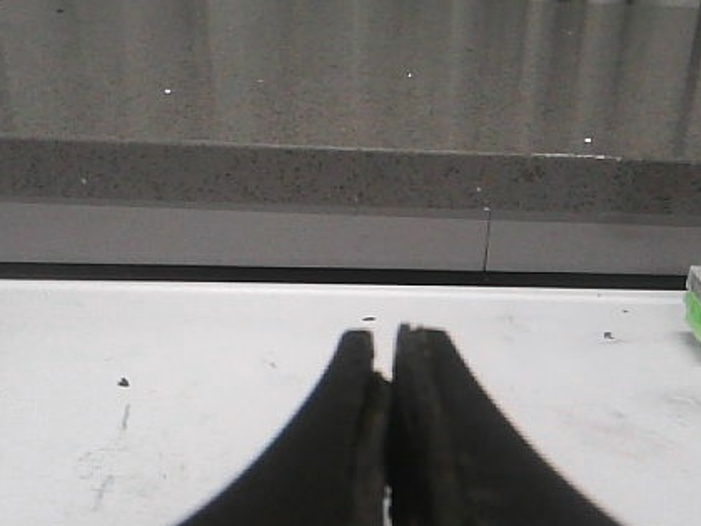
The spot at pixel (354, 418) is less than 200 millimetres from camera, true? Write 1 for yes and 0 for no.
1

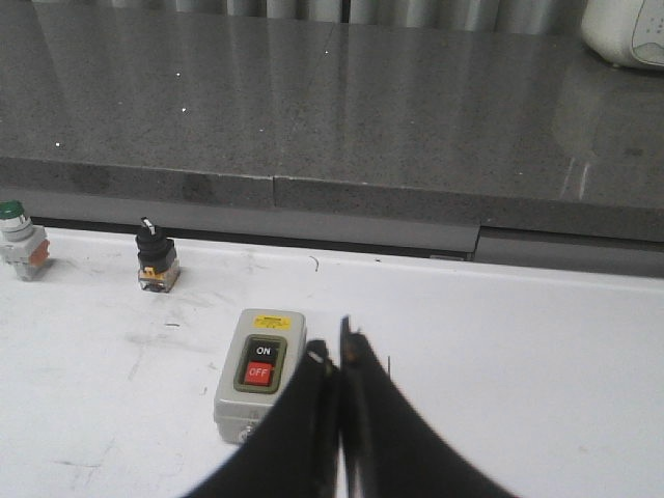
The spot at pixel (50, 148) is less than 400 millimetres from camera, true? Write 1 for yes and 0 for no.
0

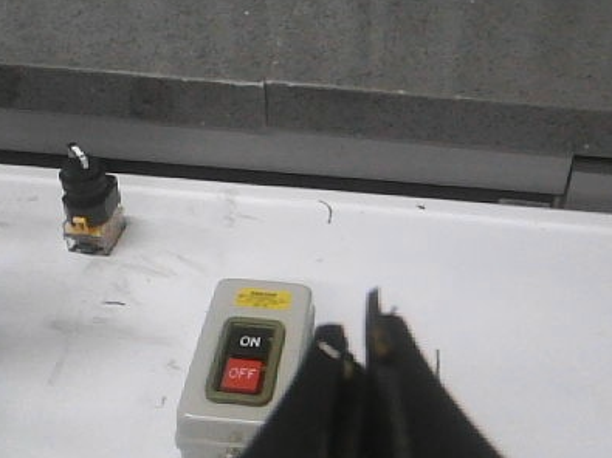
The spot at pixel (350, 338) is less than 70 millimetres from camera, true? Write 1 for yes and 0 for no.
0

